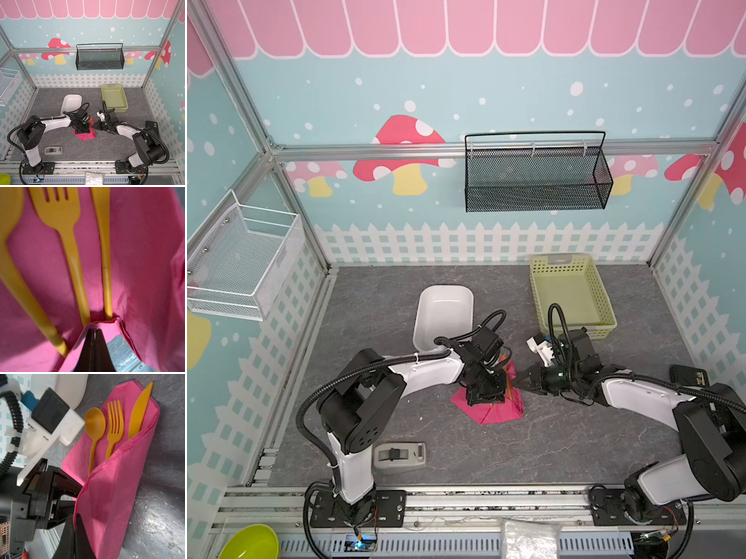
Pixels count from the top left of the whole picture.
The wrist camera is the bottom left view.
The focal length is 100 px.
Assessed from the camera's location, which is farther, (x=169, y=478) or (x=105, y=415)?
(x=105, y=415)

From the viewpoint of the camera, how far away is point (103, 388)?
6.39 inches

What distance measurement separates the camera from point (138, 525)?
13.7 cm

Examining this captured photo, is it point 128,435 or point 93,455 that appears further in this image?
point 93,455

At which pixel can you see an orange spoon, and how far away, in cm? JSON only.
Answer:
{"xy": [95, 422], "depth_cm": 16.3}

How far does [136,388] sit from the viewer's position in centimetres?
12.6

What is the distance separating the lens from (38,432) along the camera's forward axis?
3.97 inches

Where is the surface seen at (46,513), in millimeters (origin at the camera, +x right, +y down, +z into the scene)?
(-55, 52, 117)

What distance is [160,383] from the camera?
0.116 metres

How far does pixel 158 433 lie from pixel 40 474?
0.434 ft

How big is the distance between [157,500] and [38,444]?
13.9cm

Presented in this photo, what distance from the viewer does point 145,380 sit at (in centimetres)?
12.4

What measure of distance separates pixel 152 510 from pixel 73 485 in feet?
0.294

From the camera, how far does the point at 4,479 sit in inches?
3.94

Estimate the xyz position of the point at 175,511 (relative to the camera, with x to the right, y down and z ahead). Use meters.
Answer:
(0.076, 0.039, 0.115)

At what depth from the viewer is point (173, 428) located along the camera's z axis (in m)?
0.111

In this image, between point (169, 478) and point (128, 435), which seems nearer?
point (169, 478)

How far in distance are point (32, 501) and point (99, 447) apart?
12.1cm
